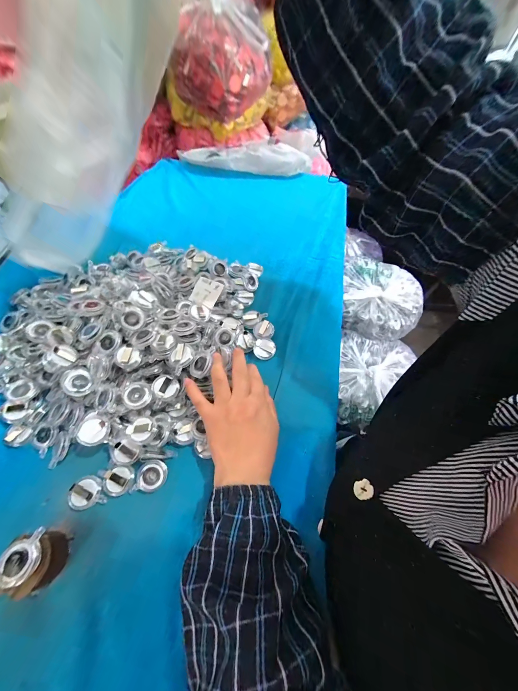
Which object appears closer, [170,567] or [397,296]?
[170,567]

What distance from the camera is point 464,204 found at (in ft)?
0.560

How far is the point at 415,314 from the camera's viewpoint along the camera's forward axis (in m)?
0.661

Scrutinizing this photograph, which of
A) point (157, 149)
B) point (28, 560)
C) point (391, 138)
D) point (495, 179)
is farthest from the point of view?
point (157, 149)

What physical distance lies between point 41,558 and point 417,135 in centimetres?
47.1

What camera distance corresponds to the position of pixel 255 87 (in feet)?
1.880

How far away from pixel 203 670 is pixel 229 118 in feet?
2.953

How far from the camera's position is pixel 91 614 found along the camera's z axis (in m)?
0.223

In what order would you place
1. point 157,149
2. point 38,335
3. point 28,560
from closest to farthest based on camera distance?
point 28,560
point 38,335
point 157,149

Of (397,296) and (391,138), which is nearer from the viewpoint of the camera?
(391,138)

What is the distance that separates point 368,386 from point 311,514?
40.4 centimetres

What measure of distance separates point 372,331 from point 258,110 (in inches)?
27.37

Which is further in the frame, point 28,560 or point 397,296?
point 397,296

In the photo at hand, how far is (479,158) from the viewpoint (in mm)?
161

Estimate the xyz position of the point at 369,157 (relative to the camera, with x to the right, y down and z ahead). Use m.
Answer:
(0.093, -0.158, 0.203)

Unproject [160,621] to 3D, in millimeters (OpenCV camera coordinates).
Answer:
(-88, 247, 216)

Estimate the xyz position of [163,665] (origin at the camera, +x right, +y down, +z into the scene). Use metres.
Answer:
(-0.079, 0.265, 0.199)

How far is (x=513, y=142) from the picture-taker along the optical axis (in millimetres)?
152

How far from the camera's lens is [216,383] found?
27.1cm

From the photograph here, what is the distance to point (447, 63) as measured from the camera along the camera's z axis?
0.554 feet

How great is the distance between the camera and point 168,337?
310mm

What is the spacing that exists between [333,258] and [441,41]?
0.965ft

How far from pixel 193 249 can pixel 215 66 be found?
1.376 ft
